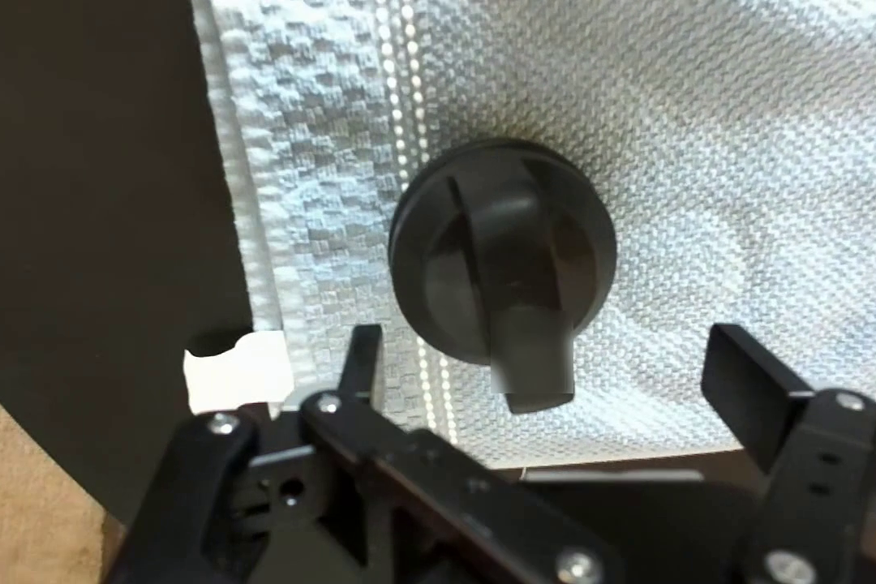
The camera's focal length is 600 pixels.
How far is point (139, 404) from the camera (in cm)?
25.5
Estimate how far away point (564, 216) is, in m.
0.188
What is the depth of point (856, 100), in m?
0.216
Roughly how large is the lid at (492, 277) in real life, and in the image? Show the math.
Physical size ≈ 7.7 cm
Edges: (464, 361), (539, 144)
Apparent size = √((539 - 464)² + (361 - 144)²) = 230 px
